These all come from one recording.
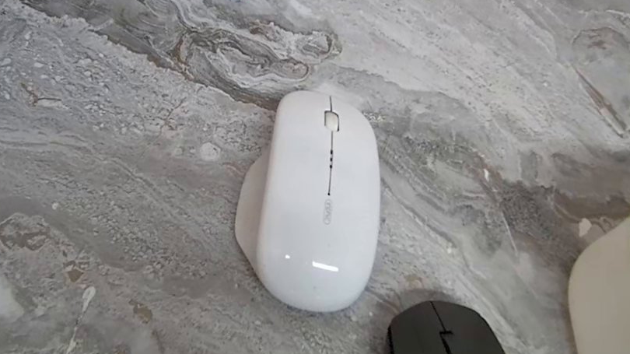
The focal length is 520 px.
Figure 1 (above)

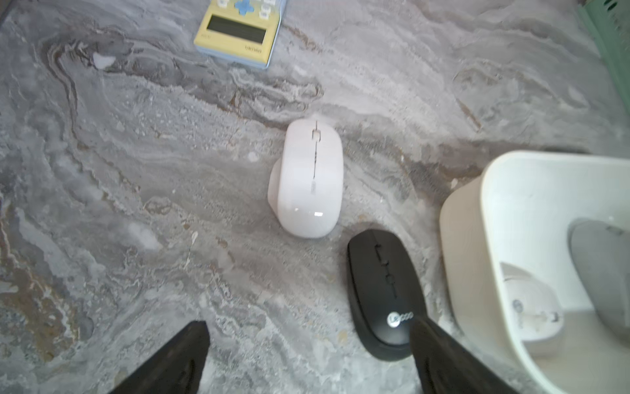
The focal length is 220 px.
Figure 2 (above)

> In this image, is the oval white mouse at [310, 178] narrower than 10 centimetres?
yep
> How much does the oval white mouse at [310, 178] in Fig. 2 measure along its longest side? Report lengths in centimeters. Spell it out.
eleven centimetres
